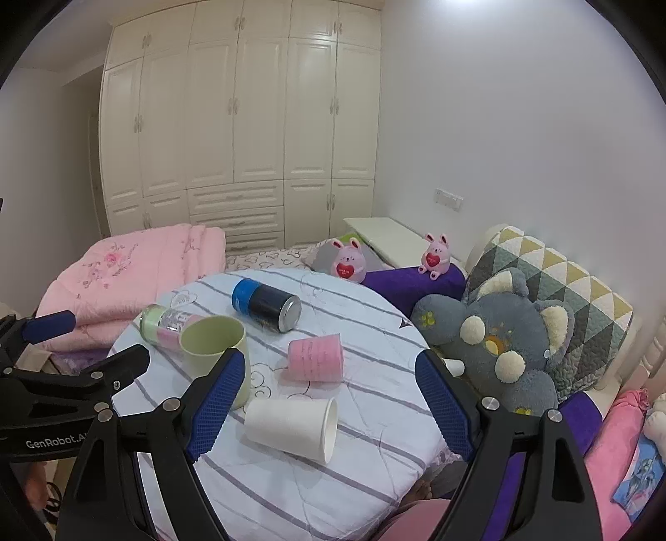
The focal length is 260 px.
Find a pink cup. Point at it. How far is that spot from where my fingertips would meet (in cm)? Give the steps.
Where the fingertips would meet: at (331, 355), depth ~ 12.9 cm
Pink cup: at (315, 359), depth ~ 30.6 cm
Ahead = object depth - fingertip depth = 30.6 - 12.9 = 17.7 cm
Right of the fingertips ~ -1.8 cm
Down from the fingertips ~ 5.5 cm
Total distance = sqrt(ahead**2 + right**2 + down**2) = sqrt(17.7**2 + (-1.8)**2 + 5.5**2) = 18.6 cm
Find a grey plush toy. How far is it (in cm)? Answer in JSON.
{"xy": [507, 338], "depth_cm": 59.9}
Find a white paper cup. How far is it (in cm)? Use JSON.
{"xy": [296, 427], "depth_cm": 21.2}
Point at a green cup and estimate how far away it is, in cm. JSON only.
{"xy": [207, 338], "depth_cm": 29.1}
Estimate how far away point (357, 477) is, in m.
0.213
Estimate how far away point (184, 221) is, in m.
1.788
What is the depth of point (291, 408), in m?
0.228
